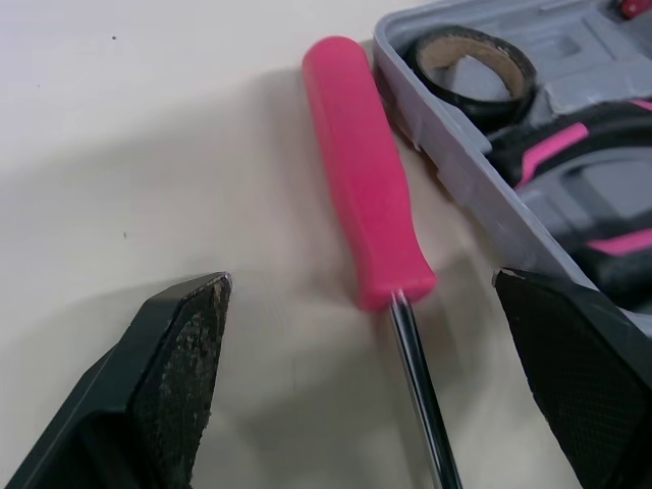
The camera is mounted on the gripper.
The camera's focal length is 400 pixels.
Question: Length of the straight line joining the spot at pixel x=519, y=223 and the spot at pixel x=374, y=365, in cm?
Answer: 5.1 centimetres

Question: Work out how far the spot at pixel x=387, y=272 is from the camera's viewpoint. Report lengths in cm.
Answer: 9.5 centimetres

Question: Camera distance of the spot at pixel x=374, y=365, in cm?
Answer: 10.4 centimetres

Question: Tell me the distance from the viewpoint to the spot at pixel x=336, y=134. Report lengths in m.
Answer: 0.111 metres

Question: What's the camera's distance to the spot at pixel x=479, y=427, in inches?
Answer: 3.8 inches

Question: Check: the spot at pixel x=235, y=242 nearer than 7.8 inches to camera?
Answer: yes

